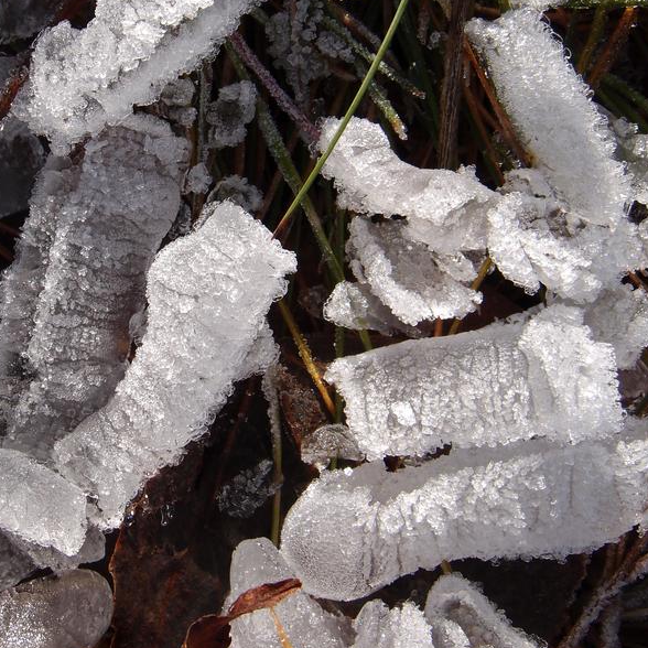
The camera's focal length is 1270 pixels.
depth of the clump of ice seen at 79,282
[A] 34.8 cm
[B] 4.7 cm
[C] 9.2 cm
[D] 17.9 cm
[D]
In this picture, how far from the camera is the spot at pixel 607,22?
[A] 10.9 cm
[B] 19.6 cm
[B]
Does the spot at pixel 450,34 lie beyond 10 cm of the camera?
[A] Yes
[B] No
[A]
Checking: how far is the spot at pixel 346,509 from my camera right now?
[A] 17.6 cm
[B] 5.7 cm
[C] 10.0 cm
[A]
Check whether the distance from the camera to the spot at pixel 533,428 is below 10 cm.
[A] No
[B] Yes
[A]
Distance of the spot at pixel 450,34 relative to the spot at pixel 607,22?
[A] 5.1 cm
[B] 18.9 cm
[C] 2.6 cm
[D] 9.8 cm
[C]
